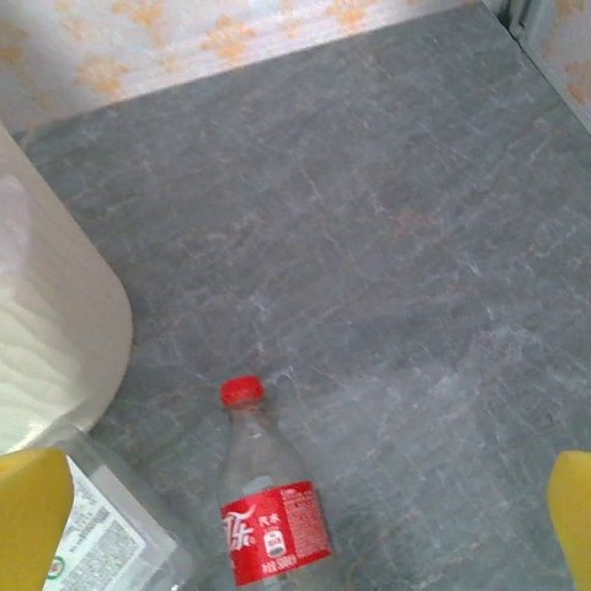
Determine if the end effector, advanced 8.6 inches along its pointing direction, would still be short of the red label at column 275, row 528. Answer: no
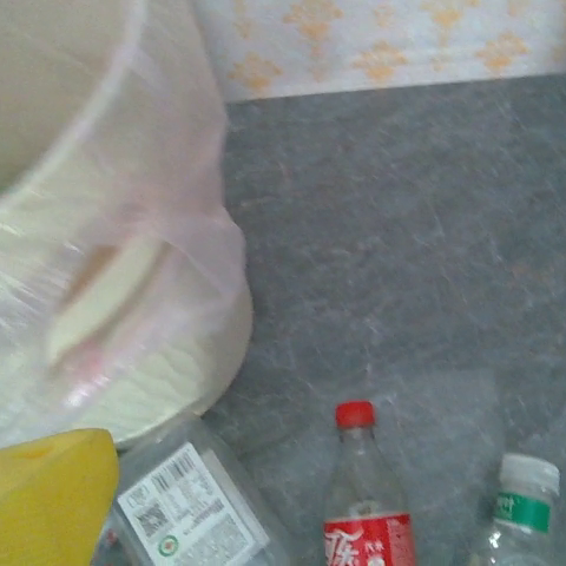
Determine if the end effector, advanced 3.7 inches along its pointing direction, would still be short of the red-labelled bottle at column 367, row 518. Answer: yes
